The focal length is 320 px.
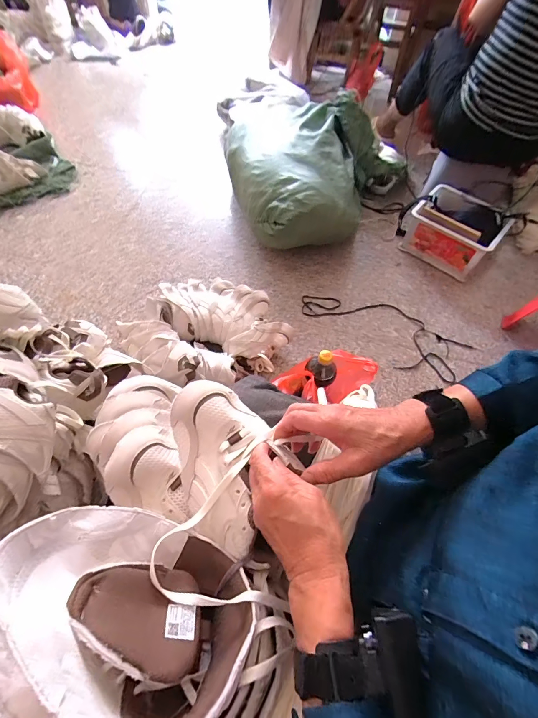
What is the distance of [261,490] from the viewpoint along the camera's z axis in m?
0.291

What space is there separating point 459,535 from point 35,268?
1.437 meters

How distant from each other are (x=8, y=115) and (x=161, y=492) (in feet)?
6.343

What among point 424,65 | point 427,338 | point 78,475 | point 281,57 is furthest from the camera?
point 281,57

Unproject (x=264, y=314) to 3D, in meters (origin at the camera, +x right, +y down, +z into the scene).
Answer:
(-0.013, -0.130, 0.910)

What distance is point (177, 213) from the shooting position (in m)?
1.289

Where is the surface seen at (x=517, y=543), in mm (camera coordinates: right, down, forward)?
(163, 121, 207)

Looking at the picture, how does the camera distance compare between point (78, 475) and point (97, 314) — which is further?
point (97, 314)

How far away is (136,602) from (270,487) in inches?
5.83

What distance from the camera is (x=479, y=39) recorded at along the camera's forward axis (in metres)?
1.189

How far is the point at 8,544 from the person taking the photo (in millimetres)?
230

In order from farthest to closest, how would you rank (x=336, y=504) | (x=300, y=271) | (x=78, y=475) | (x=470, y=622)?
1. (x=300, y=271)
2. (x=78, y=475)
3. (x=336, y=504)
4. (x=470, y=622)

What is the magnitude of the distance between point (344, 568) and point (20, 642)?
0.728 feet

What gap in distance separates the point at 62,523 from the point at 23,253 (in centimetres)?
130.6

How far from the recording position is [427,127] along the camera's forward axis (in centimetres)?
171.4

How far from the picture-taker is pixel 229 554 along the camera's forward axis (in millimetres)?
315

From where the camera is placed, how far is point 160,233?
4.045ft

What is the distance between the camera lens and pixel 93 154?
1486mm

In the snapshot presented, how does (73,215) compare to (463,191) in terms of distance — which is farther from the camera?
(73,215)

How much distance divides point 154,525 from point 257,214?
1.021m

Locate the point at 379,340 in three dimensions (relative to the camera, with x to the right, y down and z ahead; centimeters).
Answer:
(35.4, -5.8, 101.2)

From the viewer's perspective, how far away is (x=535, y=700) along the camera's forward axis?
15.2 centimetres

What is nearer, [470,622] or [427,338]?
[470,622]
